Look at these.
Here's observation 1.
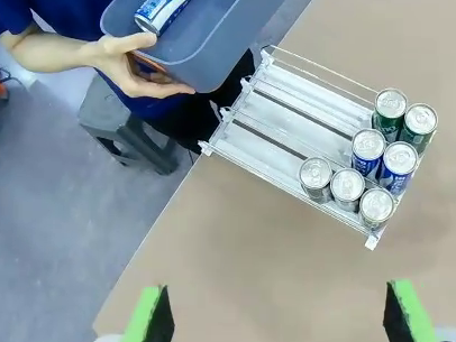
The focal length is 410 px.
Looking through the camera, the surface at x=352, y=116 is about 28.9 inches away.
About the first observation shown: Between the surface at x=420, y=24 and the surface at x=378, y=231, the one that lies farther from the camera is the surface at x=420, y=24.
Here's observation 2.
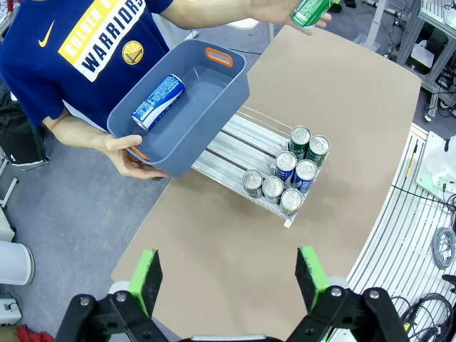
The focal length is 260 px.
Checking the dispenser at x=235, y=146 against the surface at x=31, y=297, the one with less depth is the dispenser at x=235, y=146.
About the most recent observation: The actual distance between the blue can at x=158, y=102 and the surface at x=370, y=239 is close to 30.1 inches.
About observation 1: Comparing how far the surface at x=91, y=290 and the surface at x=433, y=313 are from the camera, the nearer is the surface at x=433, y=313.
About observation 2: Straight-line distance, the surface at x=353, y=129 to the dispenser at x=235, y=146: 14.8 inches.
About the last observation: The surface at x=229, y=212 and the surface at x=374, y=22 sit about 66.0 inches from each other.
